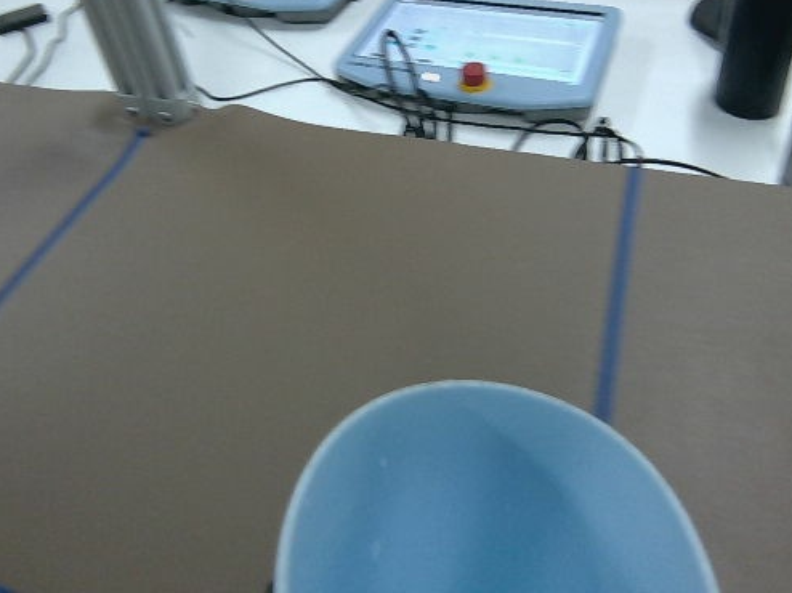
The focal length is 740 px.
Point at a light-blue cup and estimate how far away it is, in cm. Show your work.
Position in the image: (375, 528)
Edge pixels: (297, 486), (667, 486)
Size in the image = 667 - 297 = 370 px
True size ~ 8.5 cm
Depth = focal length * true size / size in the image = 740 * 8.5 / 370 = 17.0 cm
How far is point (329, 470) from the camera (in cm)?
17.0
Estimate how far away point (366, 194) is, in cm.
55.7
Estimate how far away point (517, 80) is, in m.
0.789
